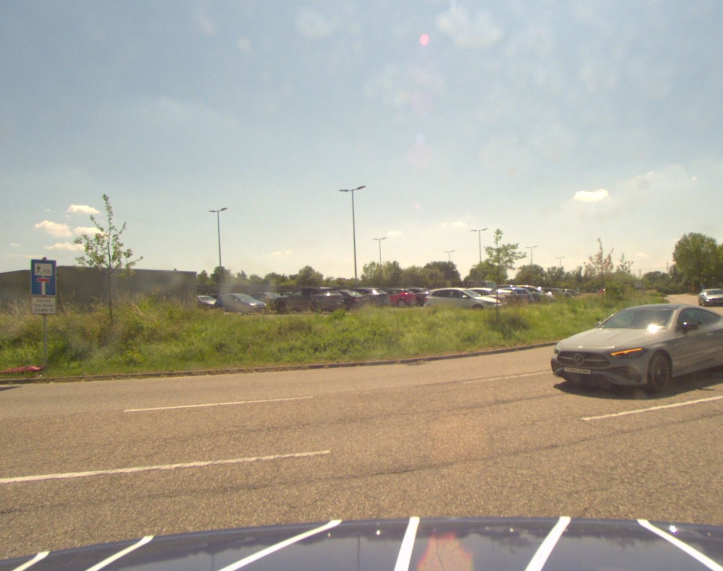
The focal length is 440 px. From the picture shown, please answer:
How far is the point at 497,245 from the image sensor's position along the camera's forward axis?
57.8 ft

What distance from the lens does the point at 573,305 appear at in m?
25.2

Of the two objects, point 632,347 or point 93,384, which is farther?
point 93,384

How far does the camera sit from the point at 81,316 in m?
18.2

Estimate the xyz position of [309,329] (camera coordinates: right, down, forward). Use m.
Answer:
(-1.58, 1.45, 14.78)

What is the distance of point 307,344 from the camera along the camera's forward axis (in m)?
13.8

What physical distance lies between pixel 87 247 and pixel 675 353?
50.0 feet

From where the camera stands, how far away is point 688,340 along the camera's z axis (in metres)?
7.25

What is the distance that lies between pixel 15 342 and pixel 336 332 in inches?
367

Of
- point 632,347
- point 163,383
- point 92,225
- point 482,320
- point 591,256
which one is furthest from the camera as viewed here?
point 591,256

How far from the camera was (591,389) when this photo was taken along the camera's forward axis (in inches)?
313

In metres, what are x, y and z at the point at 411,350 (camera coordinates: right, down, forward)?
(1.62, 2.02, 13.56)

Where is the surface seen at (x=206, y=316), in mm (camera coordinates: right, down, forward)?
(-5354, 1131, 16600)

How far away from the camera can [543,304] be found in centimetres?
2649

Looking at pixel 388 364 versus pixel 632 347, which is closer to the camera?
pixel 632 347

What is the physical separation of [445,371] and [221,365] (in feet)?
20.1

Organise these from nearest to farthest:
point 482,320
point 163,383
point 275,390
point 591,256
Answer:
point 275,390 < point 163,383 < point 482,320 < point 591,256

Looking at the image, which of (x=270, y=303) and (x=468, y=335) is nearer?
(x=468, y=335)

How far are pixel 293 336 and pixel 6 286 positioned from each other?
1390cm

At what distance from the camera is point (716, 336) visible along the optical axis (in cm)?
768

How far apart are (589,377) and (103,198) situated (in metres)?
14.4

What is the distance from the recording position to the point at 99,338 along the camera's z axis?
1432 centimetres

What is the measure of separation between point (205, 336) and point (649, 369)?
1232 cm
